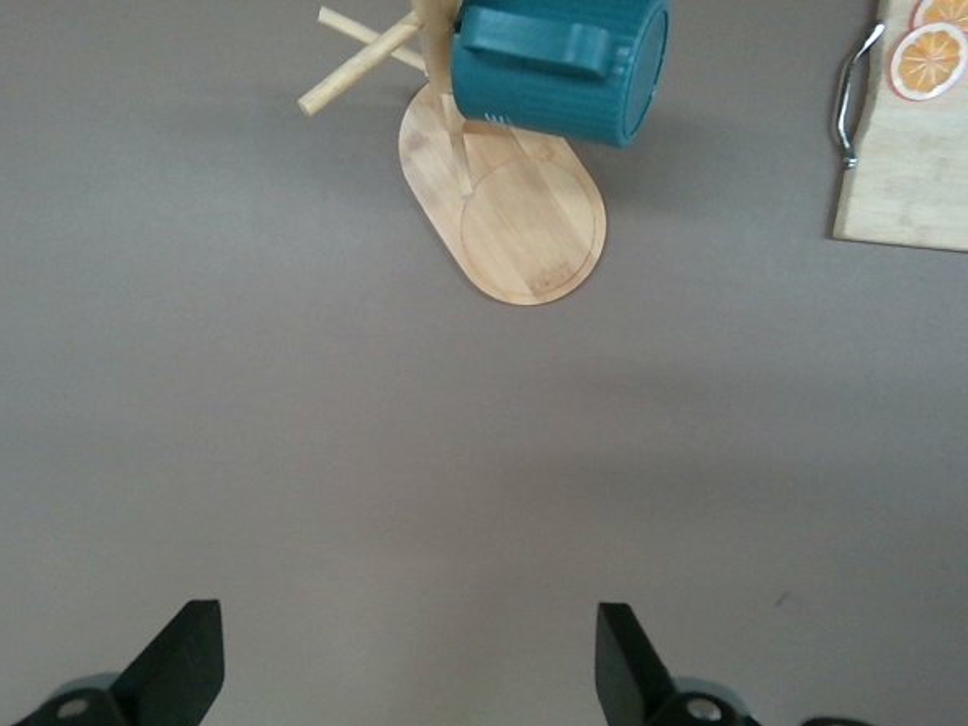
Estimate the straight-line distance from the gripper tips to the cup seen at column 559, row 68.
My estimate: 27.5 cm.
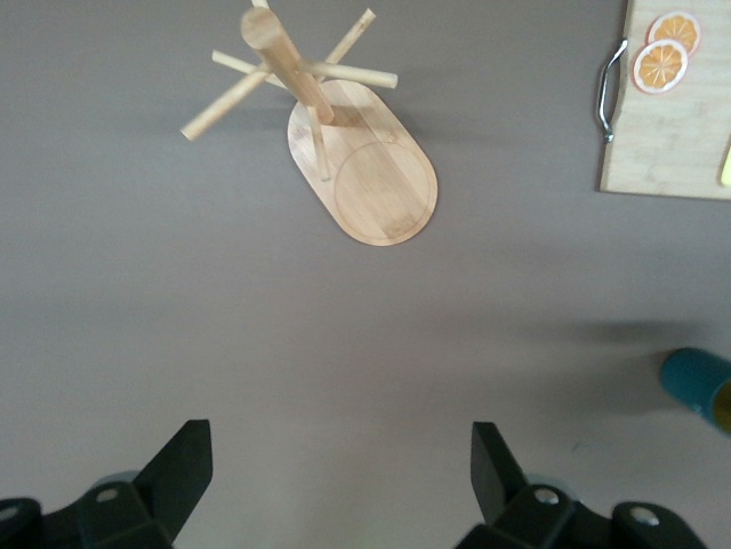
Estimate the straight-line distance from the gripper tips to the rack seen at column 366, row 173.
My estimate: 43.7 cm.
